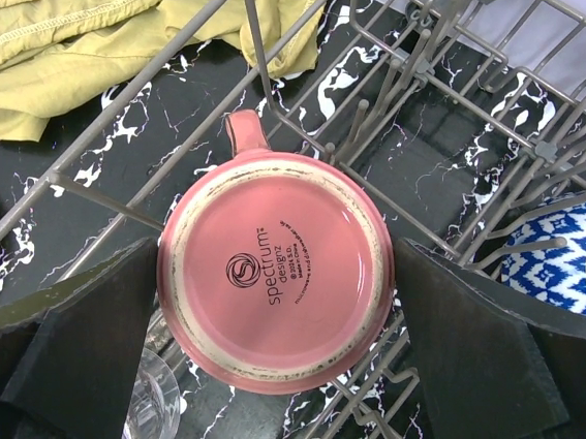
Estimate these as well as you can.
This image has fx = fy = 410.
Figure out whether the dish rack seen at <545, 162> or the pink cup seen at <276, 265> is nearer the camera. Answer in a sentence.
Of the pink cup seen at <276, 265> and the dish rack seen at <545, 162>, the shallower in depth is the pink cup.

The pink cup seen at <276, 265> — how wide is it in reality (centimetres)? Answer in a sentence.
The real-world width of the pink cup seen at <276, 265> is close to 8.3 cm.

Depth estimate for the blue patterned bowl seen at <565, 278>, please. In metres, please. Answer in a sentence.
Seen from the camera, the blue patterned bowl seen at <565, 278> lies at a depth of 0.205 m.

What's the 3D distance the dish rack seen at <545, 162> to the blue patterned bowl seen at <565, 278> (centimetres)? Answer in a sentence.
The 3D distance between the dish rack seen at <545, 162> and the blue patterned bowl seen at <565, 278> comes to 8.4 cm.

